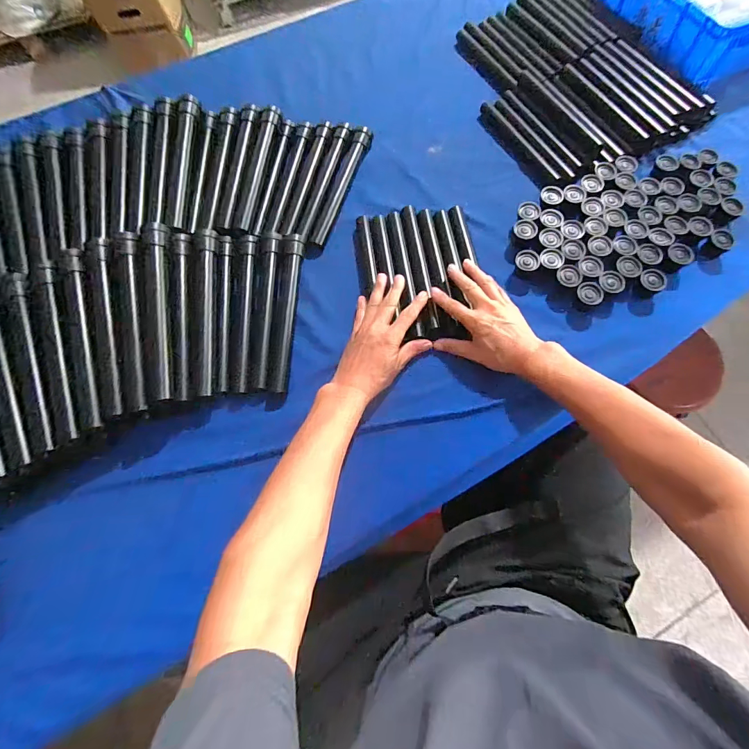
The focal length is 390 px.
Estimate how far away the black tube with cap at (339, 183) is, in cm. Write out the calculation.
Edges: (366, 128), (313, 253)
Physical size ~ 22.8 cm
Size in pixels = sqrt((366 - 313)**2 + (253 - 128)**2) = 136 px
Depth = focal length * physical size / size in pixels = 390 * 22.8 / 136 = 65.4 cm
